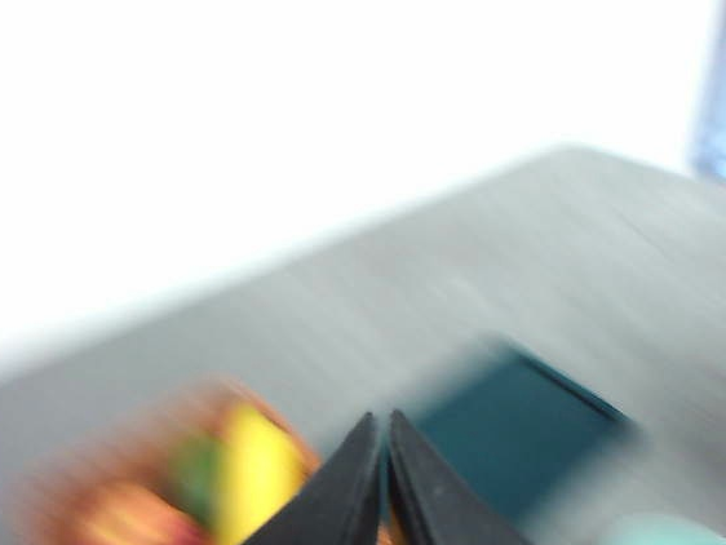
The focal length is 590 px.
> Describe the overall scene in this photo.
A blurry view shows a grey surface with a bright white area behind it. A brownish container holding yellow, green and reddish items is at the lower left, beside a dark teal rectangular object. Dark gripper fingers reach in from the bottom edge, and part of a pale green object shows at the lower right.
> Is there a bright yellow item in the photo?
Yes, there is.
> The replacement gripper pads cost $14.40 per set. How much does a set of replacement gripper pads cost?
$14.40 per set
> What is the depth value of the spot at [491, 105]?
100.4 cm
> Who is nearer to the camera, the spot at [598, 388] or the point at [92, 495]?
the point at [92, 495]
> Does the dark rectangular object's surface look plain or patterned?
It looks plain, with no visible pattern.
